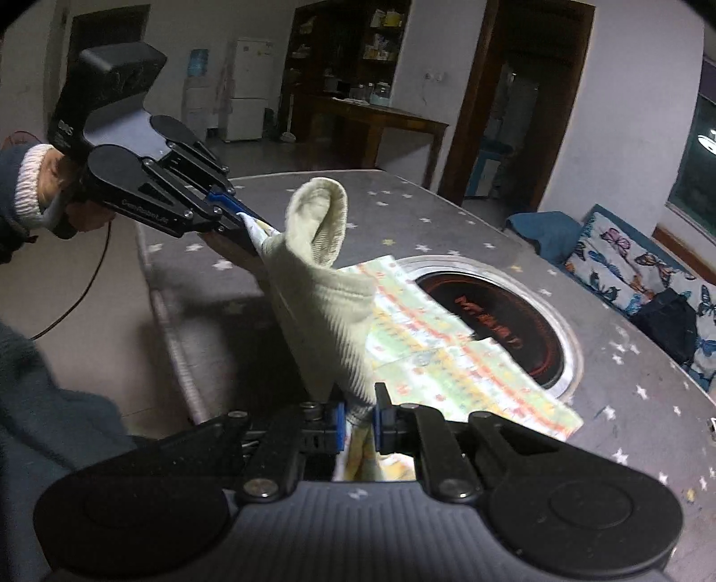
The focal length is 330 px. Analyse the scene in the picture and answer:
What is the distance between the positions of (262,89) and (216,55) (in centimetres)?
86.6

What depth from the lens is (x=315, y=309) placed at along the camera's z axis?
125mm

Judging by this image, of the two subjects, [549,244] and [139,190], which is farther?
[549,244]

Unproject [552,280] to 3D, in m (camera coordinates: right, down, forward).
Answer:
(0.381, -0.060, 0.572)

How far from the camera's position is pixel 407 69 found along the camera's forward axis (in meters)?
2.40

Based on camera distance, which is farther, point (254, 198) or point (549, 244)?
point (549, 244)

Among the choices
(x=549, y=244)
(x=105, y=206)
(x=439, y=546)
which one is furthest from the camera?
(x=549, y=244)

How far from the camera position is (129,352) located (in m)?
1.08

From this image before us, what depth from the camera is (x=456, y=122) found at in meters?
2.26

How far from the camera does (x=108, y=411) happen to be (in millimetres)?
234

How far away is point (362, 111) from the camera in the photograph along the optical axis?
1.98 meters

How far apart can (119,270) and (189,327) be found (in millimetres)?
1602

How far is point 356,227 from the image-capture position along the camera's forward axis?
1.846ft

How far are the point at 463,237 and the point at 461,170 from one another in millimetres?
2206

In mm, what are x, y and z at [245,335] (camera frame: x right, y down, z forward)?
(-111, 25, 318)

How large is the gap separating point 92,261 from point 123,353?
0.86 meters

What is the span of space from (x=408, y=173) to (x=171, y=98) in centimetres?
337.1

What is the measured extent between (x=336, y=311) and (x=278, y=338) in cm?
21.6

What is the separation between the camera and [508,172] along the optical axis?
11.369 feet

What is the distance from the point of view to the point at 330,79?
3696 mm

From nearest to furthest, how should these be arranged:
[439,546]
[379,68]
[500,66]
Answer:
[439,546] < [500,66] < [379,68]

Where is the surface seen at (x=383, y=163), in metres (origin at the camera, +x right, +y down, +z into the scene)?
(0.240, -1.408, 2.964)

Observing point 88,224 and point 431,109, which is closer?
point 88,224
